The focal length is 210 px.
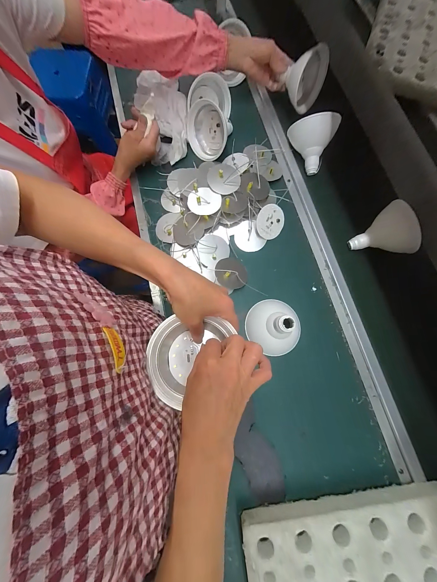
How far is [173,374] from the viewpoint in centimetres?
27.2

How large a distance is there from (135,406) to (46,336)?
3.56 inches

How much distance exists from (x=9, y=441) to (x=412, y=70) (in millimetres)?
1009

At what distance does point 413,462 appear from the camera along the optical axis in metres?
0.383

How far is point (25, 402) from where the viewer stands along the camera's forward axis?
93mm

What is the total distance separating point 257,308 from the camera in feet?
1.453

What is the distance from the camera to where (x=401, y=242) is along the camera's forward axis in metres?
0.426

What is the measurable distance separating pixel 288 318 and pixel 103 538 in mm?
307

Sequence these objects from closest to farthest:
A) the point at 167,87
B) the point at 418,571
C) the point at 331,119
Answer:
the point at 418,571
the point at 331,119
the point at 167,87

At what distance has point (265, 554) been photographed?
32.4 centimetres

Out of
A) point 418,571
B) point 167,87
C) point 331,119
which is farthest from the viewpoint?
point 167,87

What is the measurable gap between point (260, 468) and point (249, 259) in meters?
0.410

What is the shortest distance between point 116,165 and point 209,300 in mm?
457

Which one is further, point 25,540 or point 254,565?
point 254,565

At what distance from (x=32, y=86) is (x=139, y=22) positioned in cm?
24.4

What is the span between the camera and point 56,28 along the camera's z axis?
397mm

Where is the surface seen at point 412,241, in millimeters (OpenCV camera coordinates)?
(387, -98, 415)

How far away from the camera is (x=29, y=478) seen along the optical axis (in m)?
0.085

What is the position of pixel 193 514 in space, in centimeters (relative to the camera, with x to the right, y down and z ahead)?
(-2.1, 18.2, 16.9)

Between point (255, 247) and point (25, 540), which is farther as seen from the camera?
point (255, 247)

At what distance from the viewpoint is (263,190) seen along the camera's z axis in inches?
19.14

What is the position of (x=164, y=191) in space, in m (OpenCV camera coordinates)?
(-0.127, -0.237, 0.494)

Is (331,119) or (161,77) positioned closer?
(331,119)
